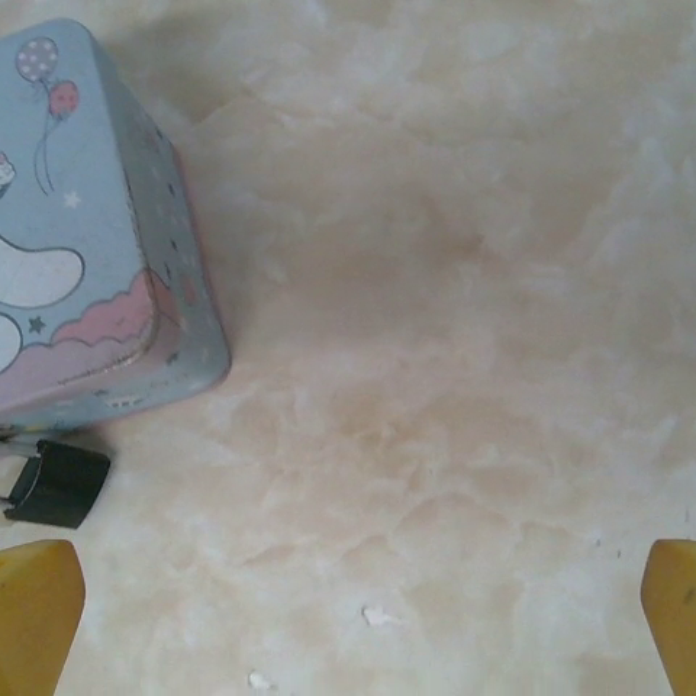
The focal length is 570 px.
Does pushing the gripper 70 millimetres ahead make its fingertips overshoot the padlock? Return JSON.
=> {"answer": false}
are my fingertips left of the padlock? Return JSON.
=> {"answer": false}
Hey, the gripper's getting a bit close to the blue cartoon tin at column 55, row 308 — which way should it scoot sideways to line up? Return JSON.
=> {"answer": "left"}
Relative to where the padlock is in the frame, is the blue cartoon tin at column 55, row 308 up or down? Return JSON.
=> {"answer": "up"}
